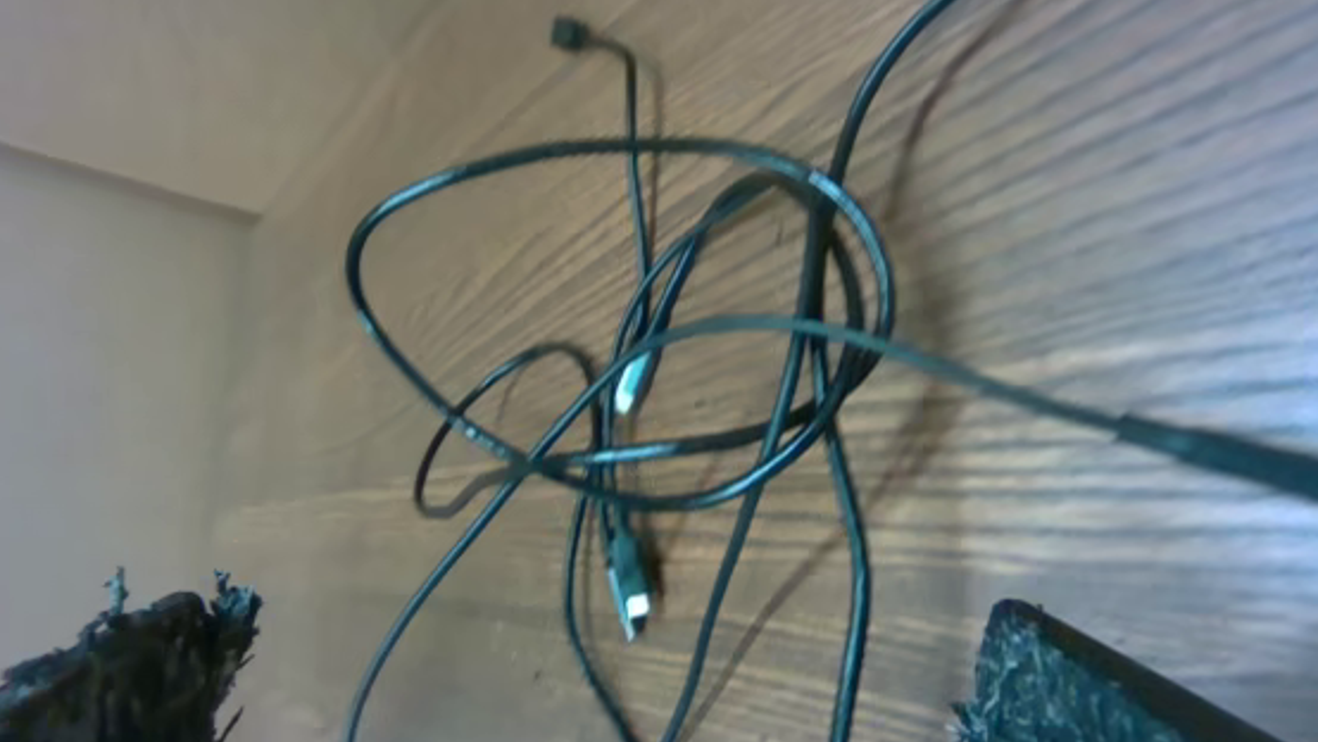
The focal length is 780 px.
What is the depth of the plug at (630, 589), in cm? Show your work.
True size: about 3.9 cm
Endpoints: (616, 534), (641, 630)
Size in the image = sqrt((641 - 616)^2 + (630 - 534)^2) = 99 px
Depth = focal length * true size / size in the image = 780 * 3.9 / 99 = 30.7 cm
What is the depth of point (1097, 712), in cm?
7.3
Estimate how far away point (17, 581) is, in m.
0.837
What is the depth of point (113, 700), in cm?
7.2
